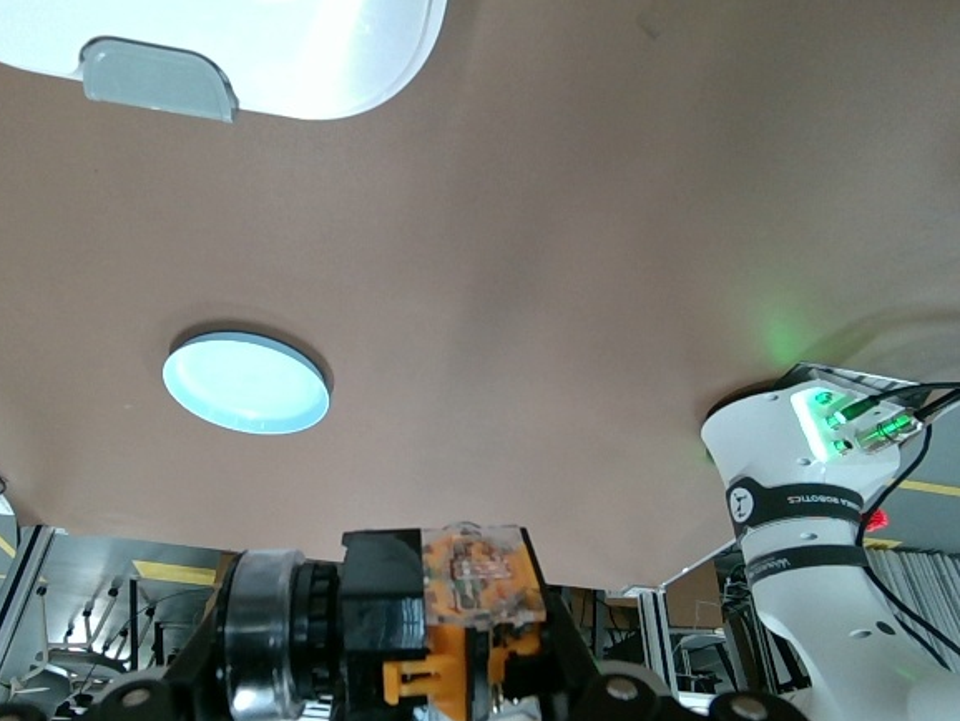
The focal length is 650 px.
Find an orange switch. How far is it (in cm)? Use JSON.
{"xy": [465, 615], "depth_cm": 12.4}
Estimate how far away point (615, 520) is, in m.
1.014
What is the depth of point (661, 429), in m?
0.788
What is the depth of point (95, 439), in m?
0.861
